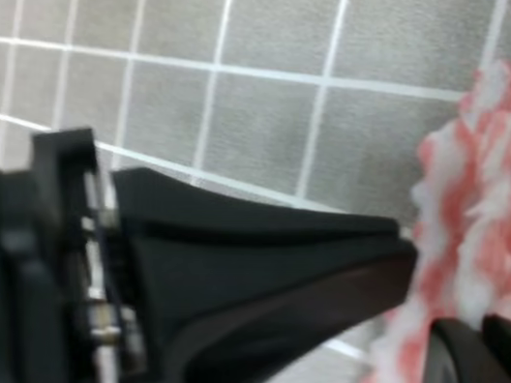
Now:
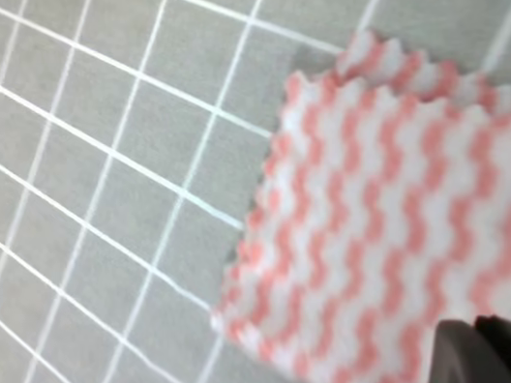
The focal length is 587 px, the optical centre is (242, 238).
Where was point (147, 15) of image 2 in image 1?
[196, 101]
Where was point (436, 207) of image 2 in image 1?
out of view
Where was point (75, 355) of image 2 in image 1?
out of view
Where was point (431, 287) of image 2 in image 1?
out of view
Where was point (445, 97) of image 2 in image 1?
out of view
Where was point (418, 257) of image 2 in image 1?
out of view
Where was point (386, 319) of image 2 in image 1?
out of view
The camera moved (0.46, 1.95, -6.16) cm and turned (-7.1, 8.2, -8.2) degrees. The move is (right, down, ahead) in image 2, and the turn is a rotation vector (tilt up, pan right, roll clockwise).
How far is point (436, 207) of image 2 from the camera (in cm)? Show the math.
Match in image 1: out of view, so can't triangulate
Depth ≈ 19.6 cm
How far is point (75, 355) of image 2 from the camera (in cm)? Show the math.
Match in image 1: out of view, so can't triangulate
Depth ≈ 29.8 cm
